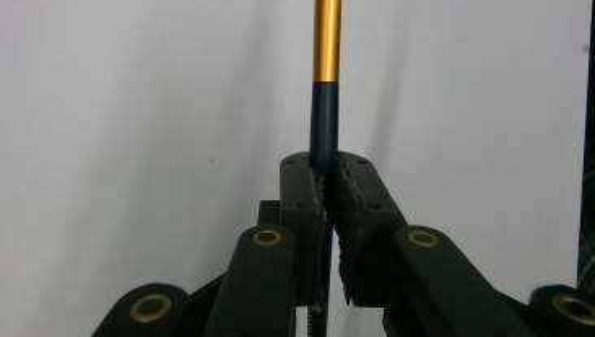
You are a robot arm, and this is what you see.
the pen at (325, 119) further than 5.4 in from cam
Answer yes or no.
no
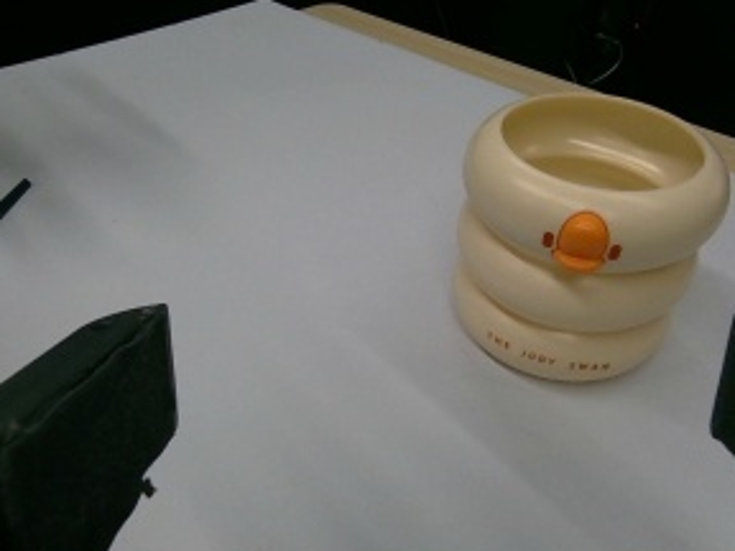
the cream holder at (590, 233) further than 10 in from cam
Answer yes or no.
no
